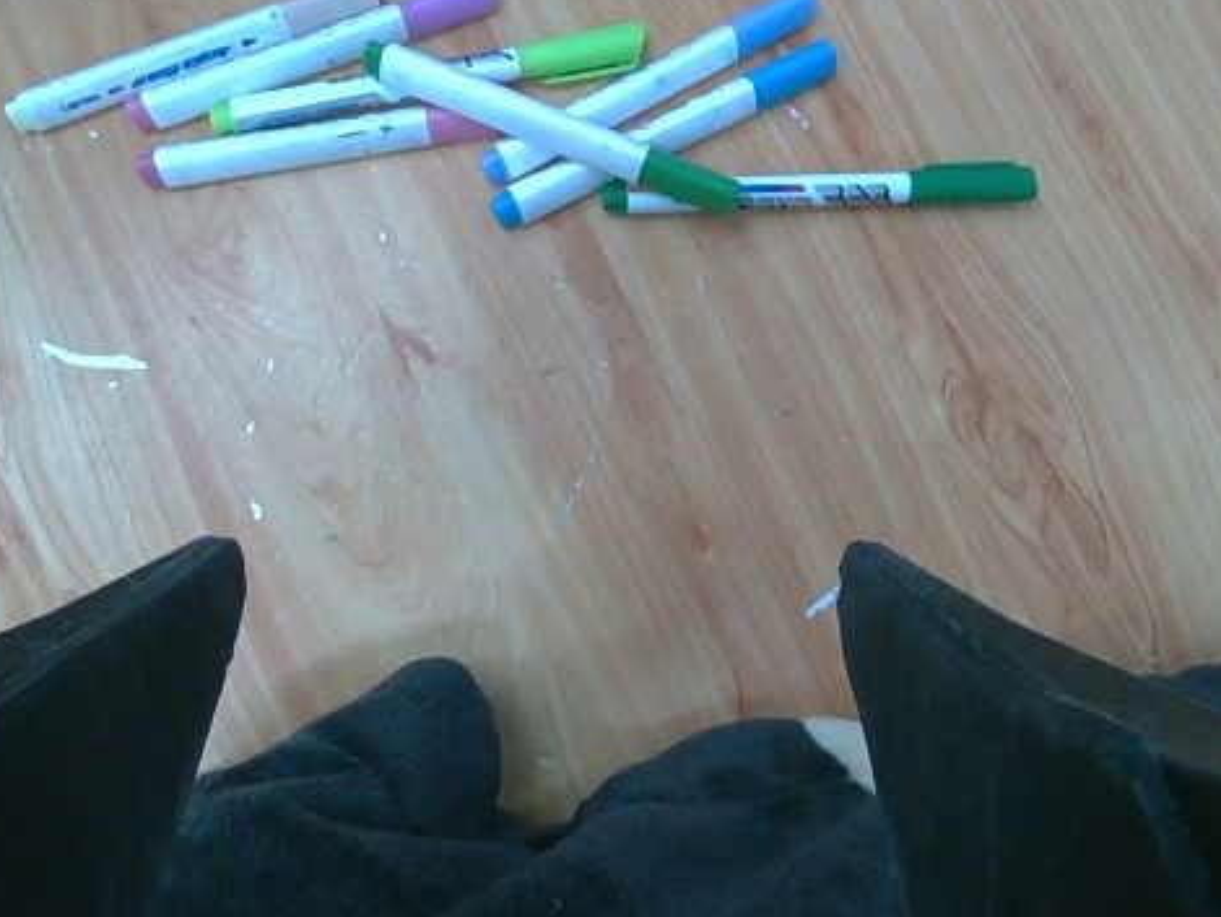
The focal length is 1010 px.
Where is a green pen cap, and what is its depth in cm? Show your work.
Location: (983, 180)
Edge pixels: (913, 183), (1037, 183)
Span in the image = 1037 - 913 = 124 px
Real span ≈ 4.1 cm
Depth = focal length * real span / span in the image = 1010 * 4.1 / 124 = 33.4 cm
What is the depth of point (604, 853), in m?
0.235
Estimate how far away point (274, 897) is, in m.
0.205
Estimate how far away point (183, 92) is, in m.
0.317
